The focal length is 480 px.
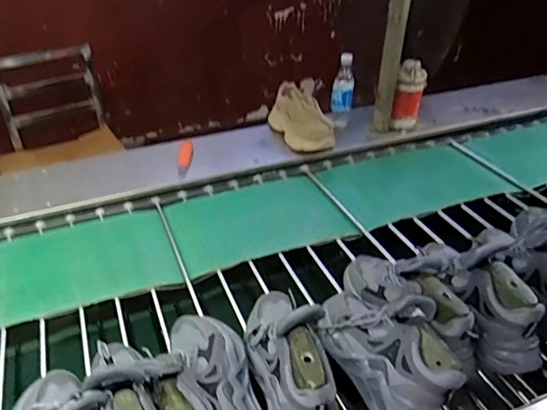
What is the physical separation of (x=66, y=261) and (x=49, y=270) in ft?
0.126

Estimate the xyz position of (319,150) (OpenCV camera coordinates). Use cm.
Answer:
(12.9, -15.4, 138.9)

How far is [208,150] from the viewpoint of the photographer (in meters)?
1.566

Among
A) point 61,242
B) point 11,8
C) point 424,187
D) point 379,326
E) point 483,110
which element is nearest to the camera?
point 379,326

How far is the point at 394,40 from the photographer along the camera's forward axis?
1349 mm

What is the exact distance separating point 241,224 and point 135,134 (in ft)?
5.707

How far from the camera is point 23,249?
1.031 m

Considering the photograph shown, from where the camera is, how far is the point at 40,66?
7.605ft

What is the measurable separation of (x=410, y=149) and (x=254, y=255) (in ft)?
2.377

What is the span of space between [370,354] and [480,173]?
0.891m

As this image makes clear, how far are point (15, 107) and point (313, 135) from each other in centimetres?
169.4

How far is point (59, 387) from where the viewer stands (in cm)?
67.9

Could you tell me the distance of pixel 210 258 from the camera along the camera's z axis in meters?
1.032

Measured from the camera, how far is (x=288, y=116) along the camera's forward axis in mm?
1436

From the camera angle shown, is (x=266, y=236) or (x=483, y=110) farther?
(x=483, y=110)

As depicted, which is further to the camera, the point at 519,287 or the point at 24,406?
the point at 519,287

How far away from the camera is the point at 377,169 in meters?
1.396

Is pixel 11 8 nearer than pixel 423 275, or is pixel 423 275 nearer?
pixel 423 275

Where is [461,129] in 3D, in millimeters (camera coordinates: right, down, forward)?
(609, -242, 1615)

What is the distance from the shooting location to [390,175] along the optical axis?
1392mm

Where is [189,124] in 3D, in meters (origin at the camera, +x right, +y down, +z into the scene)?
(-0.492, -0.463, 2.797)

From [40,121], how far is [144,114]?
544 millimetres

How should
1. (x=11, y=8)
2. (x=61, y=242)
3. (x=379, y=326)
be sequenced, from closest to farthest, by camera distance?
1. (x=379, y=326)
2. (x=61, y=242)
3. (x=11, y=8)
